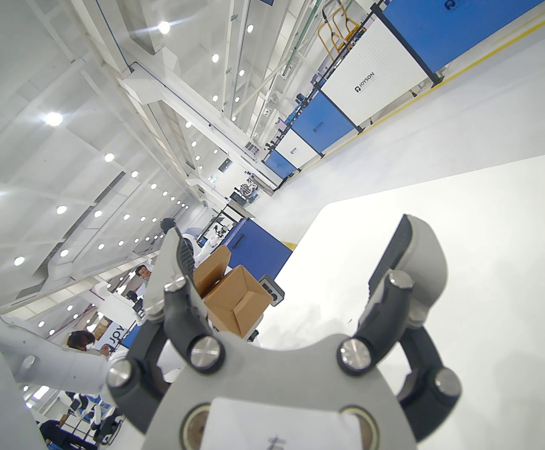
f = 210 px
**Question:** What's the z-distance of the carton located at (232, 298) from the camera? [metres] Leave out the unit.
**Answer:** 0.31

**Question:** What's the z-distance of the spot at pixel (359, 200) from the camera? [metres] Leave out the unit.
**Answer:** 0.75

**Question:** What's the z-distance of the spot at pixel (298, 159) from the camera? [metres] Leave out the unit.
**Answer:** 6.06

